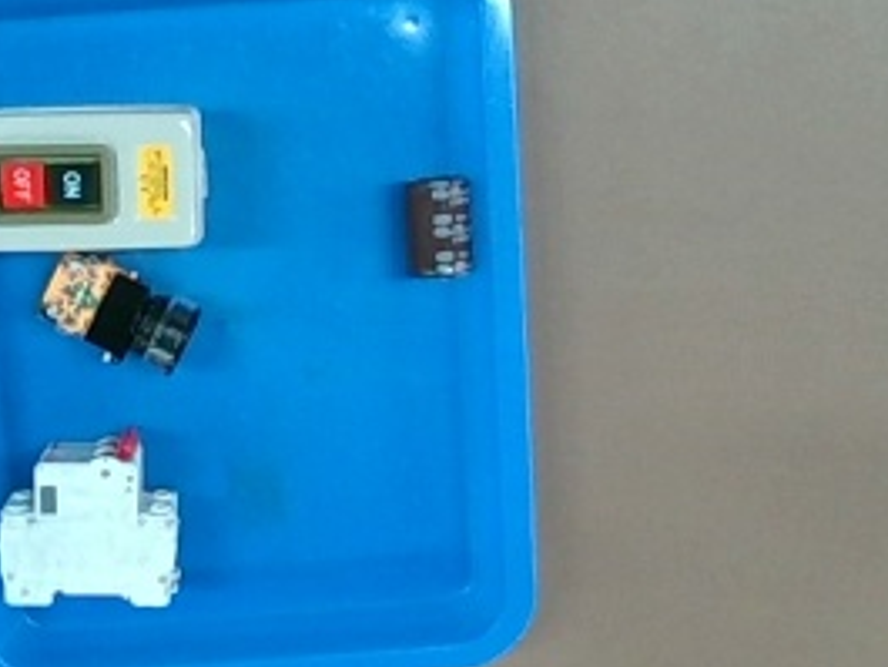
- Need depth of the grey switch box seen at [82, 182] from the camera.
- 52.4 centimeters.
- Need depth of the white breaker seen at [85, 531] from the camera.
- 57.1 centimeters.
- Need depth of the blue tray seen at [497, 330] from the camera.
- 56.8 centimeters.
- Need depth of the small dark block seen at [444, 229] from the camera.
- 56.0 centimeters.
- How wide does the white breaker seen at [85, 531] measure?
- 7.8 centimeters.
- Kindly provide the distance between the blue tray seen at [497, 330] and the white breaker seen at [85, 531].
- 20.1 centimeters.
